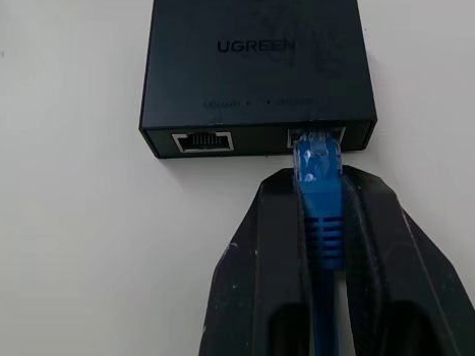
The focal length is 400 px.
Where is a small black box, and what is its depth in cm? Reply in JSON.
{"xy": [254, 63], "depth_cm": 10.3}
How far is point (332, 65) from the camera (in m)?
0.103
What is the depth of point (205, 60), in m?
0.103
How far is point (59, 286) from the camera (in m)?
0.099
